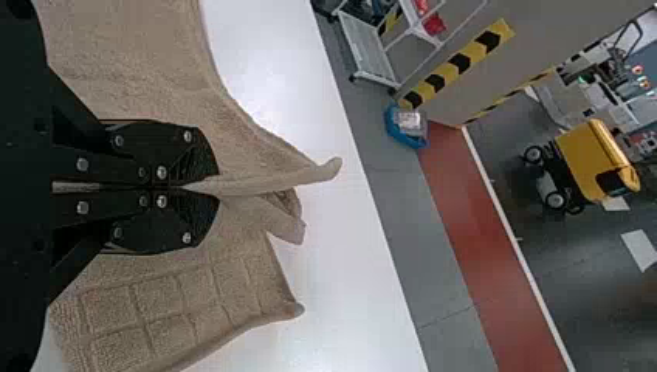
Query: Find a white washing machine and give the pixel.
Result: No white washing machine in this image.
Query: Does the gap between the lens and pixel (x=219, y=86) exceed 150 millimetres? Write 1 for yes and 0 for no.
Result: 1
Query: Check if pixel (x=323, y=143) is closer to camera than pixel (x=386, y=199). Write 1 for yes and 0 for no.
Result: 1
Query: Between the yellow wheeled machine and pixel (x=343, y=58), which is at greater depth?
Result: The yellow wheeled machine.
